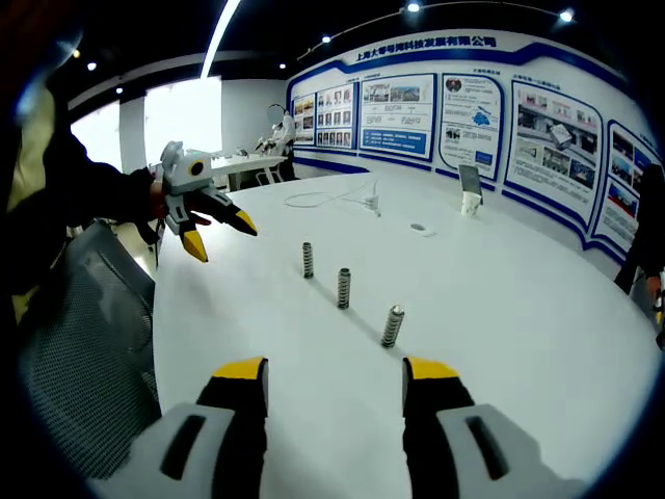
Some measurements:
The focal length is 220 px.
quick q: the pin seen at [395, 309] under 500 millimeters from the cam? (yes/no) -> yes
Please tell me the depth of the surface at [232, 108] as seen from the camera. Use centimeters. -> 329.4
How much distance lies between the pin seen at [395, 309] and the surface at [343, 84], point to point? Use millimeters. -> 3513
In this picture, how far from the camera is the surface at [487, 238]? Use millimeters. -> 507
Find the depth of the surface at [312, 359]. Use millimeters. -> 214
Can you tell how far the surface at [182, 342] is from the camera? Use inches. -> 8.2
